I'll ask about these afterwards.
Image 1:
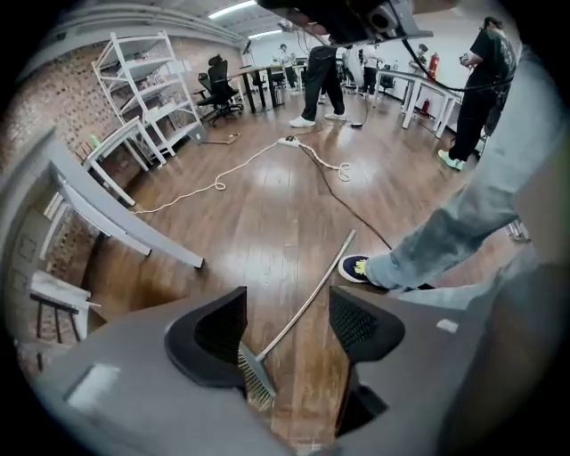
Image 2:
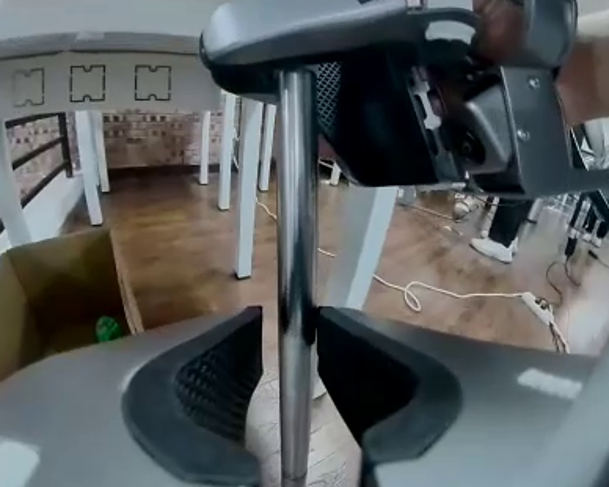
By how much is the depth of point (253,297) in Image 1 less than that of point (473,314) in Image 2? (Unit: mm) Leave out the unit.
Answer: 391
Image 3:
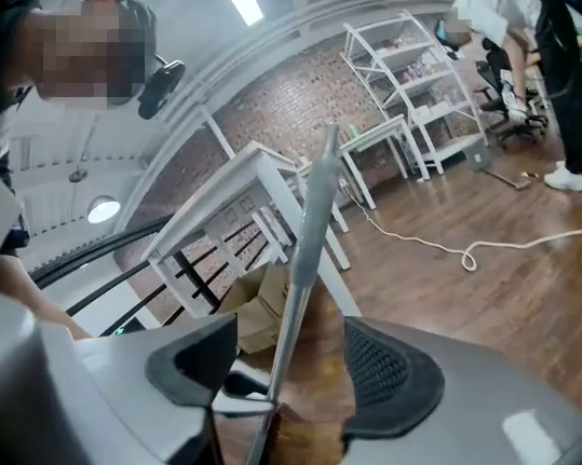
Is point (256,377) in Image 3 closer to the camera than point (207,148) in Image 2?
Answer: yes
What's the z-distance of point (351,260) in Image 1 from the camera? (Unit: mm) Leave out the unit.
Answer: 498
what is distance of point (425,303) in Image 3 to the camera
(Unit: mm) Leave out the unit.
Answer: 476
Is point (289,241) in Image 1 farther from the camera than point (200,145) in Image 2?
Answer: no
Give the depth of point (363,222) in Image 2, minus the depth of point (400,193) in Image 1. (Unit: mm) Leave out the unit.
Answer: -386
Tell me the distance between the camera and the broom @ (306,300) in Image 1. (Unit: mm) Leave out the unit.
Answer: 480
